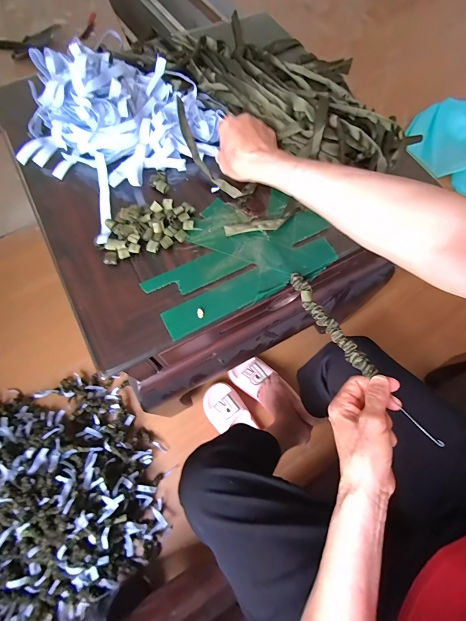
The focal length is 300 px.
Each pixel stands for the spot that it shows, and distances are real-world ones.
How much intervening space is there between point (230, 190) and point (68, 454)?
2.457 feet

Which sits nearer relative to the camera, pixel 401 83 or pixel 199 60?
pixel 199 60

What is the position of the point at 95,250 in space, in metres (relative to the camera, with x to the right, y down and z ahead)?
(-0.185, -0.080, 0.400)

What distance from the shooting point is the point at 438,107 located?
1254 millimetres

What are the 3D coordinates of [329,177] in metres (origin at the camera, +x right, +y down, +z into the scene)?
(0.100, -0.138, 0.309)

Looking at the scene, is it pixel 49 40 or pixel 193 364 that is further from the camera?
pixel 49 40

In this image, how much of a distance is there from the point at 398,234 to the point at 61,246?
405mm

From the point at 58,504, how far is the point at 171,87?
0.869 meters

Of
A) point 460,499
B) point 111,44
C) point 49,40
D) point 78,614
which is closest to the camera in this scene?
point 460,499

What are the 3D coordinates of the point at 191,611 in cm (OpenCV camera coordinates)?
(-7.1, 51.2, 50.7)

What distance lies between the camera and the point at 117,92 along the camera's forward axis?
0.411m

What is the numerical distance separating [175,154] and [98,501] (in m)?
0.767

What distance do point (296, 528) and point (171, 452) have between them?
1.797 ft

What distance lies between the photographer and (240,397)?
0.911 meters

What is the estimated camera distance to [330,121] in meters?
0.423

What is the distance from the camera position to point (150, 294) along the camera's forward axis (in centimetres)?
38.5

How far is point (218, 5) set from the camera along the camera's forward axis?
1.566 m

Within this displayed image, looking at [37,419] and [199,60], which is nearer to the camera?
[199,60]

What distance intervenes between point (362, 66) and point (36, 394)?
6.797 ft

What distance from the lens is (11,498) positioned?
664 mm

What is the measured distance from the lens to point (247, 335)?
549 millimetres

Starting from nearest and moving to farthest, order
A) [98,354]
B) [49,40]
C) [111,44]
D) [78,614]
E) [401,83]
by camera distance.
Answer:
1. [98,354]
2. [111,44]
3. [78,614]
4. [49,40]
5. [401,83]

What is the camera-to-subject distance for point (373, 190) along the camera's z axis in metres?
0.283
